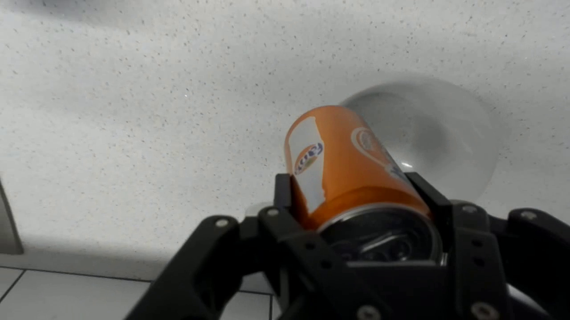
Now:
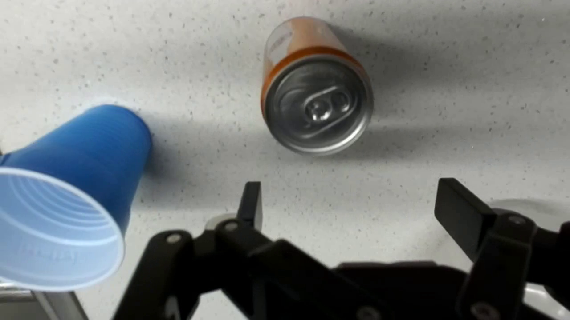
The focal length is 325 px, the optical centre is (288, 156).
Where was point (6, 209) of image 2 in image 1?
out of view
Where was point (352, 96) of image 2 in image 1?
moved
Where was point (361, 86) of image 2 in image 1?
moved
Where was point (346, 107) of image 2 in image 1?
moved
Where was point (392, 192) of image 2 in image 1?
[287, 43]
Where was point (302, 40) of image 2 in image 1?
moved
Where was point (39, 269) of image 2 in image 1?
out of view
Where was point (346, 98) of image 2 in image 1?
moved
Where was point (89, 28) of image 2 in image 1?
out of view
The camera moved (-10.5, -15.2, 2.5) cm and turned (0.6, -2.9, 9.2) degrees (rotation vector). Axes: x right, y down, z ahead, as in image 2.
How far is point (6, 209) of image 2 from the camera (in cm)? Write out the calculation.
In image 1: out of view, so can't triangulate
Depth by eye: about 20.4 cm
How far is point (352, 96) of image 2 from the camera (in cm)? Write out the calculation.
In image 1: it moved, so can't triangulate
Depth by eye: about 15.8 cm
